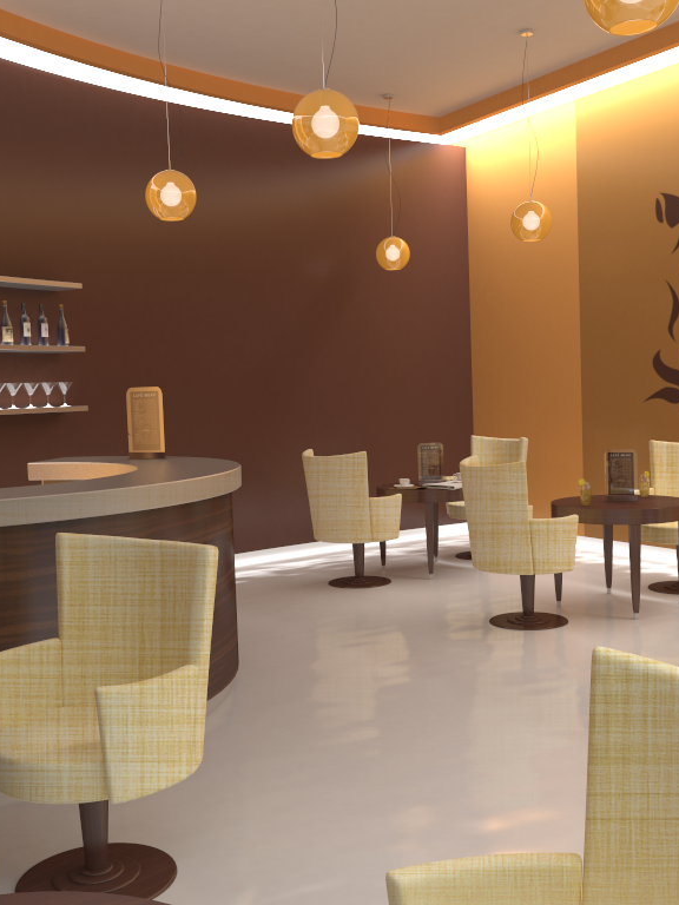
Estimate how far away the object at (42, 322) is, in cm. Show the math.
Opposite edges: (42, 304), (43, 345)
True size ≈ 29.1 cm
Apparent size = √((43 − 42)² + (345 − 304)²) = 41 px
Focal length ≈ 1050 px
Distance from the camera = focal length × true size ÷ apparent size = 1050 × 29.1 ÷ 41 = 745.2 cm
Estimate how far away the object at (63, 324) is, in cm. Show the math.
Opposite edges: (61, 304), (61, 346)
True size ≈ 30.2 cm
Apparent size = 346 − 304 = 42 px
Distance from the camera = focal length × true size ÷ apparent size = 1050 × 30.2 ÷ 42 = 755.0 cm
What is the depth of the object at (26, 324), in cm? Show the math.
Opposite edges: (23, 302), (23, 345)
True size ≈ 29.6 cm
Apparent size = 345 − 302 = 43 px
Distance from the camera = focal length × true size ÷ apparent size = 1050 × 29.6 ÷ 43 = 722.8 cm
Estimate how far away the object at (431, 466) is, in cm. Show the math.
Opposite edges: (430, 442), (431, 482)
True size ≈ 32.1 cm
Apparent size = √((431 − 430)² + (482 − 442)²) = 40 px
Distance from the camera = focal length × true size ÷ apparent size = 1050 × 32.1 ÷ 40 = 842.6 cm
